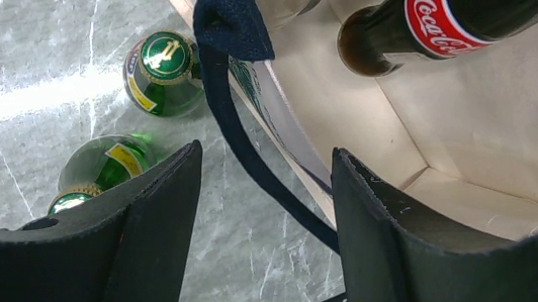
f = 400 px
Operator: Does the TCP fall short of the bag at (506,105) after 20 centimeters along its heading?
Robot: no
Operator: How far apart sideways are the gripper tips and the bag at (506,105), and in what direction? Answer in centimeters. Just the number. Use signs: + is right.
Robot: 18.1
